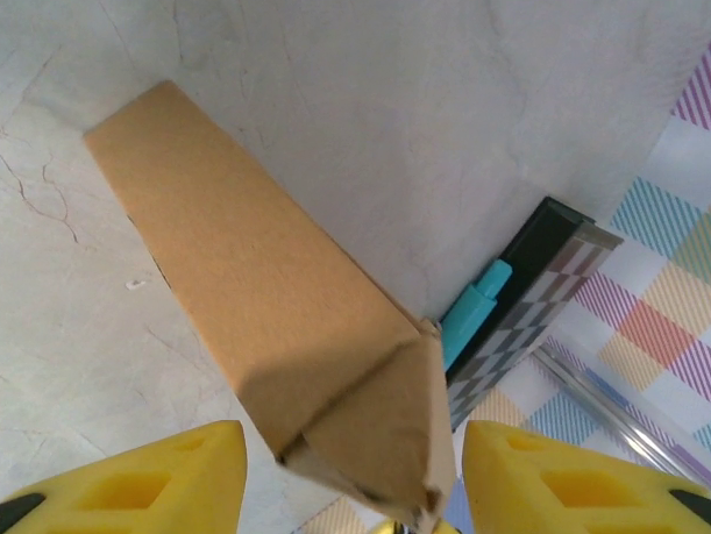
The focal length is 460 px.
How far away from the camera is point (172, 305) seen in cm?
23.8

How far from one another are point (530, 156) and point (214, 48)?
0.901 feet

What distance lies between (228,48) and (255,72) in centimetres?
1.5

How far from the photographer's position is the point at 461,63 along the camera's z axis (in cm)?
25.2

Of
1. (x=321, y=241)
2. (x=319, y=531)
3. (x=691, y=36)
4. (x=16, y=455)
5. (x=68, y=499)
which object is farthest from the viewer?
(x=319, y=531)

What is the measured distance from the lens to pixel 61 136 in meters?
0.156

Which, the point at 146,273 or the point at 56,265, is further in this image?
the point at 146,273

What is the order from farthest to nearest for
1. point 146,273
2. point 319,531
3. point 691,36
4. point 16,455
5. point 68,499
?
point 319,531, point 691,36, point 16,455, point 146,273, point 68,499

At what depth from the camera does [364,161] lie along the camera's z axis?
256 mm

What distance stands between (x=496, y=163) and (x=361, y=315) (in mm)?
277

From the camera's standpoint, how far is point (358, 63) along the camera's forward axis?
212 millimetres

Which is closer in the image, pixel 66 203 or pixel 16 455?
pixel 66 203

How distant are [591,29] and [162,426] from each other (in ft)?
1.282

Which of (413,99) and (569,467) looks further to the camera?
(413,99)

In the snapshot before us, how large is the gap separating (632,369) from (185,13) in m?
0.832

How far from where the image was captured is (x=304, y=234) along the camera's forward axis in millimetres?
114

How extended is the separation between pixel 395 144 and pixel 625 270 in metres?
0.561

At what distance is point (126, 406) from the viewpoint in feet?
0.872

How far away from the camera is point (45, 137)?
15.4cm

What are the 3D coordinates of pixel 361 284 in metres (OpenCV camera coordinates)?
(0.001, 0.004, 0.103)

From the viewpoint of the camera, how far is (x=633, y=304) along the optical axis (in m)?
0.690

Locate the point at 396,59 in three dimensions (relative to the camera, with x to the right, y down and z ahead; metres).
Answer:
(0.020, -0.101, 0.223)

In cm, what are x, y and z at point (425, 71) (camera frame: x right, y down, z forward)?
(3.7, -10.2, 24.0)
